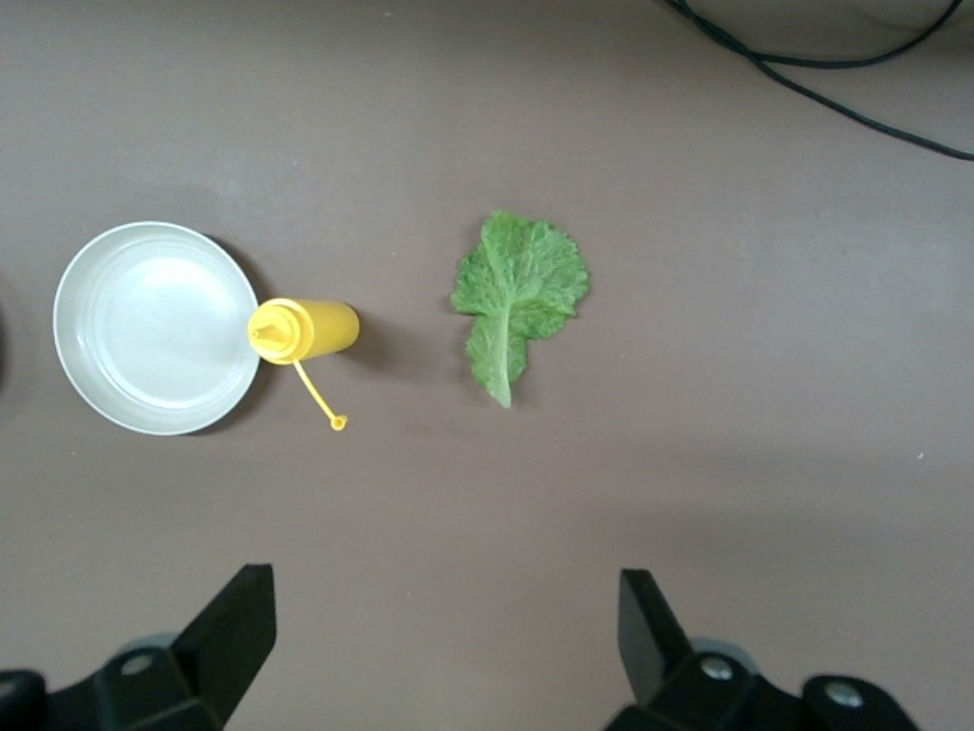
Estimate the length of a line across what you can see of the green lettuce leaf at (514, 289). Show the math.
True size ≈ 13.9 cm
Endpoints: (468, 354), (557, 230)
Size in the image = sqrt((557 - 468)^2 + (354 - 230)^2) = 153 px
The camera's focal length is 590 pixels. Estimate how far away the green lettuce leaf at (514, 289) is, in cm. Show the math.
Depth = focal length * true size / size in the image = 590 * 13.9 / 153 = 53.6 cm
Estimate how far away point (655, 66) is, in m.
0.526
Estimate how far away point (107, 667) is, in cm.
10.4
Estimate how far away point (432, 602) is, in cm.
59.0
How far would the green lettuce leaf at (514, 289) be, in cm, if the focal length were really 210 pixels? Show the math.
Depth = focal length * true size / size in the image = 210 * 13.9 / 153 = 19.1 cm
